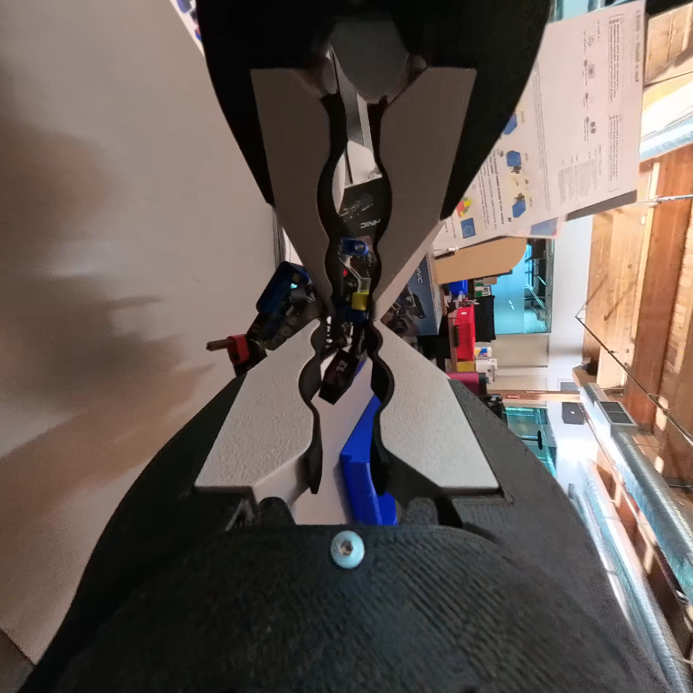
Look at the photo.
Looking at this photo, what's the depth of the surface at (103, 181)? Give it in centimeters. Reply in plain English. The surface at (103, 181) sits 18.4cm from the camera.
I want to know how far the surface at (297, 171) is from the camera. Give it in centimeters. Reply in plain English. The z-distance from the camera to the surface at (297, 171) is 10.5cm.
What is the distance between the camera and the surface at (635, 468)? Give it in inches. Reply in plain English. The depth of the surface at (635, 468) is 150.0in.
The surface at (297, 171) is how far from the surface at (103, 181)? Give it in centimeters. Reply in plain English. The distance from the surface at (103, 181) to the surface at (297, 171) is 16.3cm.
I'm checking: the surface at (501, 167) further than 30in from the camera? no
